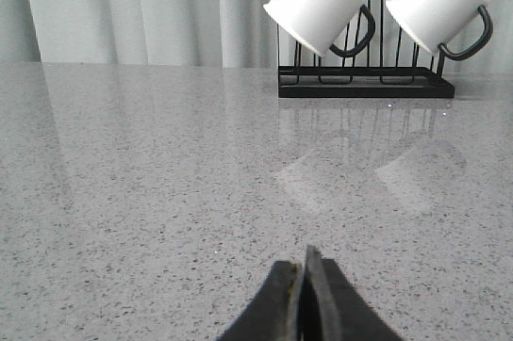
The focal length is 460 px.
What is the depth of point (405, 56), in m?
0.74
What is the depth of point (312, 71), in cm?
69.1
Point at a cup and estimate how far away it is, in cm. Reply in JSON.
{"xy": [313, 8], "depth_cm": 50.4}
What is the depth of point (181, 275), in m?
0.25
